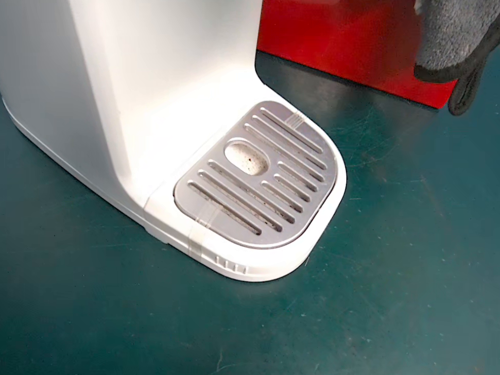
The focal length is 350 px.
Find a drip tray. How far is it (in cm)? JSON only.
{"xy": [254, 189], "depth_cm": 18.8}
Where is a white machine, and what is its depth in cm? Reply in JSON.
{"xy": [109, 14], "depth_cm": 11.1}
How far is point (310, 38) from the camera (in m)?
0.251
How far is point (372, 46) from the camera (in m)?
0.252
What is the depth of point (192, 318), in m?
0.173
